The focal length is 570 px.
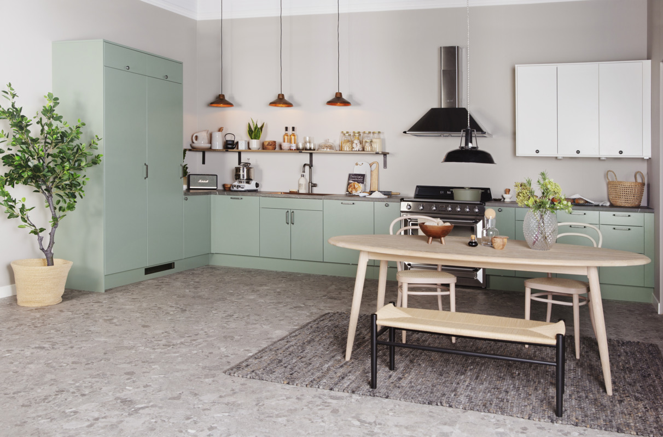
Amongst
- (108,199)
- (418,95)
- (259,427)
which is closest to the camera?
(259,427)

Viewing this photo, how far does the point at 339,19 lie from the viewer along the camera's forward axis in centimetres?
660

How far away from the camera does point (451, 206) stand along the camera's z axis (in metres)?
5.72

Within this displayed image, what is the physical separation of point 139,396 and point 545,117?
14.6 ft

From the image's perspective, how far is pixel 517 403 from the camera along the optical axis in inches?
113

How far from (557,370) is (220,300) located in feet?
10.4

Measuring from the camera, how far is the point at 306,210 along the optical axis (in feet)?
20.9

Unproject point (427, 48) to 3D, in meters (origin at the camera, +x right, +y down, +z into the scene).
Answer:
(1.05, -1.86, 6.24)

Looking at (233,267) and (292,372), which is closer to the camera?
(292,372)

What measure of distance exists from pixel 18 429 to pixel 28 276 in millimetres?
2433

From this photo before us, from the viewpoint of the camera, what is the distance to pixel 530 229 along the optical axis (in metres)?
3.37

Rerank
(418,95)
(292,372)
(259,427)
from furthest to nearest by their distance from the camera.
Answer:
(418,95), (292,372), (259,427)

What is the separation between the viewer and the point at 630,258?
3.04 meters

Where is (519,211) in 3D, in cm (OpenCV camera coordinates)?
(181, -7, 549)

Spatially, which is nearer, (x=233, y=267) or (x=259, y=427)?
(x=259, y=427)

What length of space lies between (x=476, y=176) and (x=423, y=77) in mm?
1228

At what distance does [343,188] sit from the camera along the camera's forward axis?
6.72m

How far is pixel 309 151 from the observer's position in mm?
6676

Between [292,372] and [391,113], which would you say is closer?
[292,372]

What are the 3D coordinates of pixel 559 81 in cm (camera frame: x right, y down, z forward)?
(218, -131, 546)

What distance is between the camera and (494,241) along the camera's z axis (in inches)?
133

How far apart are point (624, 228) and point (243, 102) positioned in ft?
14.7

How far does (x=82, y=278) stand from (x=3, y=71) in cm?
195
